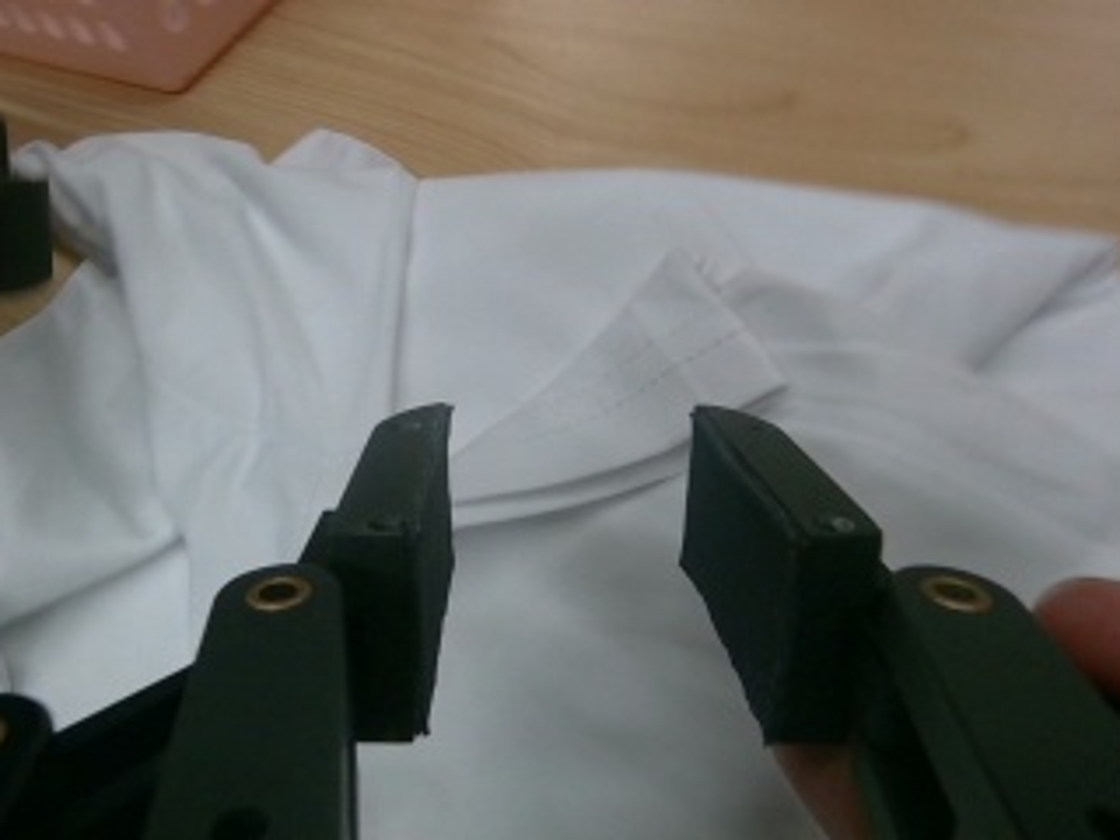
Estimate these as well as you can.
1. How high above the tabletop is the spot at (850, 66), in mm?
It's 0 millimetres up.
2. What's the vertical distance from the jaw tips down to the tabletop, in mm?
The tips are 41 millimetres up.
